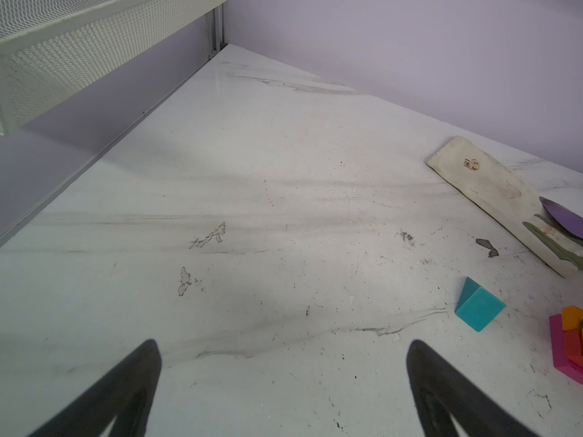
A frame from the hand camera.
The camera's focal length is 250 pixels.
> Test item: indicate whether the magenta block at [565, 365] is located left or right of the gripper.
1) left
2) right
2
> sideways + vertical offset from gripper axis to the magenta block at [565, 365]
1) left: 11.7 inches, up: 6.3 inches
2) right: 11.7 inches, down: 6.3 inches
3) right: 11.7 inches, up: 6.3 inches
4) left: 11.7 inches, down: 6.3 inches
2
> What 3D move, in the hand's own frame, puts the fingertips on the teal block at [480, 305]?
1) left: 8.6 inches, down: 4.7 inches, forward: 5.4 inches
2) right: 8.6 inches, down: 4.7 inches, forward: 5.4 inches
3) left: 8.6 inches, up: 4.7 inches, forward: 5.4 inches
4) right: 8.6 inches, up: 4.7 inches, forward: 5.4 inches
2
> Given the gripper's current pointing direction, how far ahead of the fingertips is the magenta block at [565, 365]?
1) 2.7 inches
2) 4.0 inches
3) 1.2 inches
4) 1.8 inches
2
